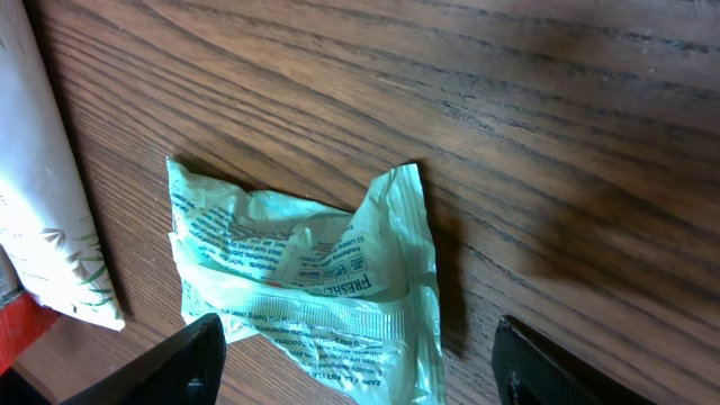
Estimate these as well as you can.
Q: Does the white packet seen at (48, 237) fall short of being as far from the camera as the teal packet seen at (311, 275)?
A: No
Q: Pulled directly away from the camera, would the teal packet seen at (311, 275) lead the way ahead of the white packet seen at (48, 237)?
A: No
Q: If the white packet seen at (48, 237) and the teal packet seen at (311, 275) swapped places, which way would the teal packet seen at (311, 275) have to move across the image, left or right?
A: Left
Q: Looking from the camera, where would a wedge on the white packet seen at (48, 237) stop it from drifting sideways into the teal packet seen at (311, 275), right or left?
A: Right
